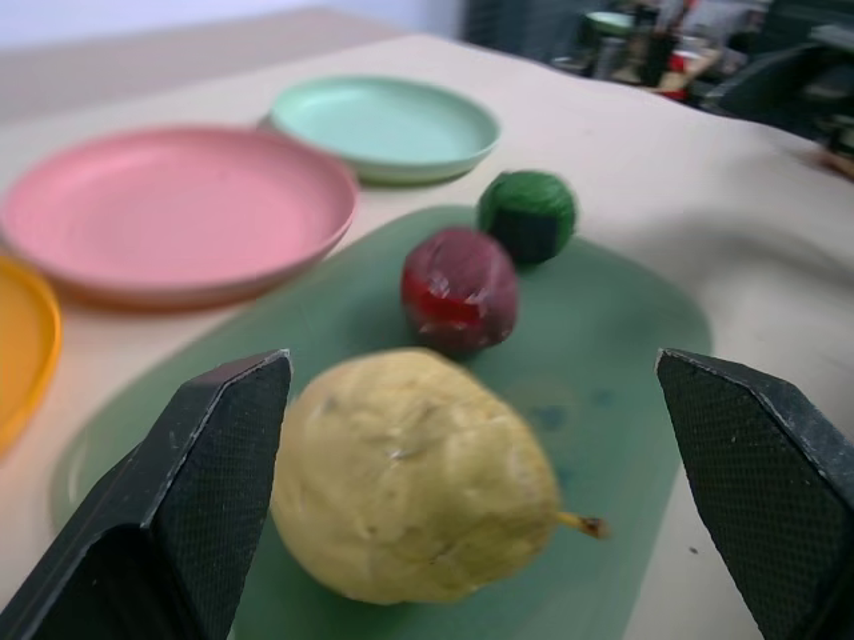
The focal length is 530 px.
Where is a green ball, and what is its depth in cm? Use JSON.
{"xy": [526, 210], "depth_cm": 29.3}
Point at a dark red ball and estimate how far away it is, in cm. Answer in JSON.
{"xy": [458, 283], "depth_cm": 22.6}
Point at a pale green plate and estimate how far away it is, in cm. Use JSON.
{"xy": [398, 130], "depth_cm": 47.4}
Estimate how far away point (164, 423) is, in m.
0.068
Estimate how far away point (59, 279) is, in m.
0.254
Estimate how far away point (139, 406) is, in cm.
21.4
